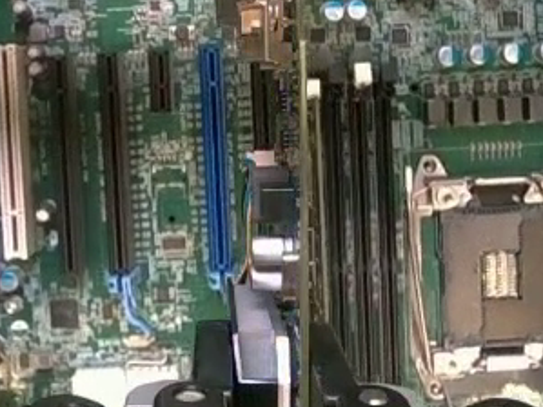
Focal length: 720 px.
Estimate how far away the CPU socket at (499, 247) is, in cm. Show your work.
Actual size ≈ 8.0 cm
Endpoints: (497, 177), (504, 372)
Size in the image = sqrt((504 - 497)^2 + (372 - 177)^2) = 195 px
Depth = focal length * actual size / size in the image = 720 * 8.0 / 195 = 29.5 cm
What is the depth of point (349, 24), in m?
0.29
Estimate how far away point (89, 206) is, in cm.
29.7
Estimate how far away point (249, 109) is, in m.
0.29
